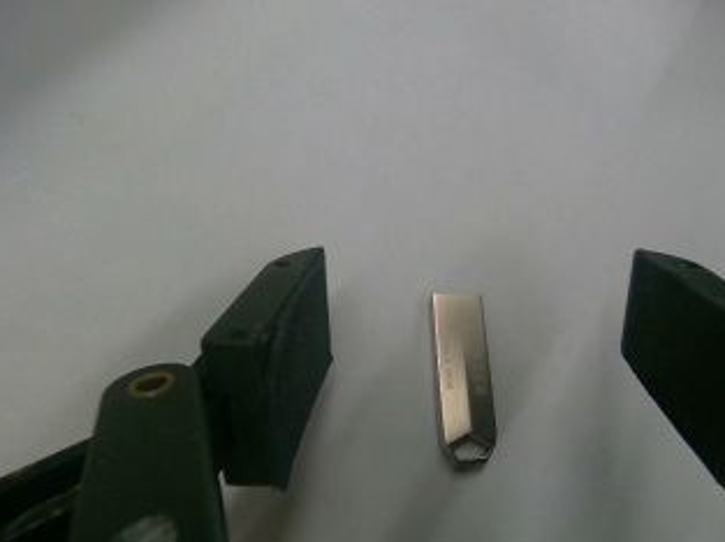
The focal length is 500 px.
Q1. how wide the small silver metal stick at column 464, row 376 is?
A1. To fit around the small silver metal stick at column 464, row 376, the fingers should spread 0.5 inches.

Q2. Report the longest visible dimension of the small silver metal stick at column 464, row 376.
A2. The true length of the small silver metal stick at column 464, row 376, not its pixel size, is 1.6 inches.

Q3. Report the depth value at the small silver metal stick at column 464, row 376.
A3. The small silver metal stick at column 464, row 376 is at a depth of 4.6 inches.

